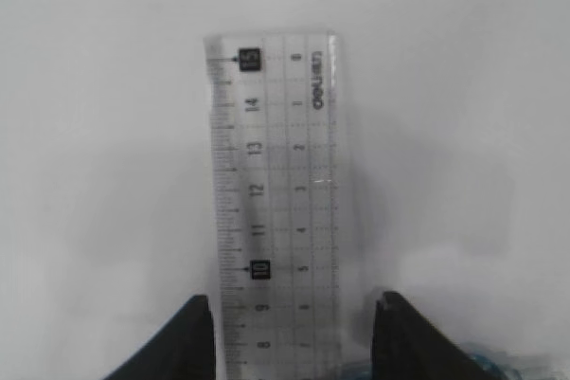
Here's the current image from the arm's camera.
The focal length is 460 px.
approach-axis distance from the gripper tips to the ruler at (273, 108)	11 millimetres
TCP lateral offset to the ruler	Left 4 millimetres
